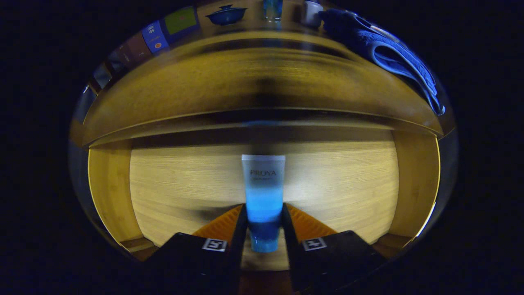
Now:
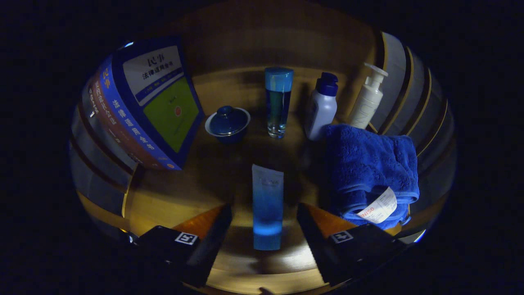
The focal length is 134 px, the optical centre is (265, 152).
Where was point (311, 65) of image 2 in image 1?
out of view
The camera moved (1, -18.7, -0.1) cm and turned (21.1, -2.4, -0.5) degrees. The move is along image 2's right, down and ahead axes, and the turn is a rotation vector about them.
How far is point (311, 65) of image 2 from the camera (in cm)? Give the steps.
Match in image 1: out of view, so can't triangulate
Depth by eye: about 17.2 cm
